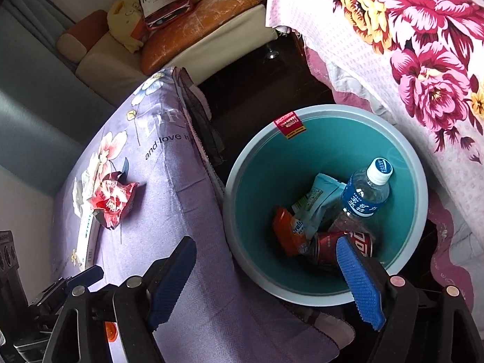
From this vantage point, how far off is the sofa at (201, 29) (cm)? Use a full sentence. Along the camera's viewing axis, the sofa at (201, 29) is 71.1 centimetres out.
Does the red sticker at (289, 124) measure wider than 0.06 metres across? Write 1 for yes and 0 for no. 0
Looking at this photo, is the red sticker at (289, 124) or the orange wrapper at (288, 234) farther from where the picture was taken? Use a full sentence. Between the red sticker at (289, 124) and the orange wrapper at (288, 234), the more distant from the lens is the orange wrapper.
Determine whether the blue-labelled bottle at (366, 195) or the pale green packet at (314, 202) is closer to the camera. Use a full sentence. Comparing how far the blue-labelled bottle at (366, 195) and the pale green packet at (314, 202) are from the camera, the nearer is the blue-labelled bottle.
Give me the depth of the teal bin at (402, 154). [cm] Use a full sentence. In camera coordinates, the teal bin at (402, 154) has a depth of 20.3 centimetres.
